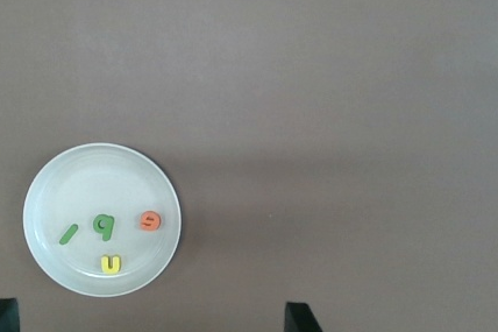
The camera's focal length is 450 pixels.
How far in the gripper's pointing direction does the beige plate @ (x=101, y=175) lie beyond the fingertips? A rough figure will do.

0.42 metres

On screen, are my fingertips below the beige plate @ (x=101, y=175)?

Yes

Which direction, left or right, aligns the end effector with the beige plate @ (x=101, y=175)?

Left

